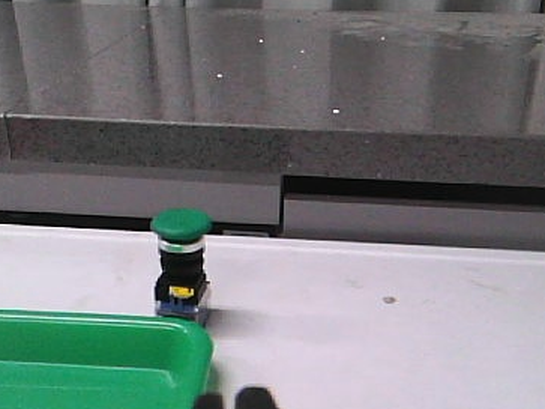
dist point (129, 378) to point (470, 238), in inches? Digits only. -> 12.1
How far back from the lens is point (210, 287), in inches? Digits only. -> 20.9
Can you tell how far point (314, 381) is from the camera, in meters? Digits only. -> 0.430
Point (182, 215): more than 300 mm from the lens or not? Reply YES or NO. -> YES
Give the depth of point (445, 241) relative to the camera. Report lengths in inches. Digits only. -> 23.8
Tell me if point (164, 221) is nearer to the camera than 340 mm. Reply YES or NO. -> NO
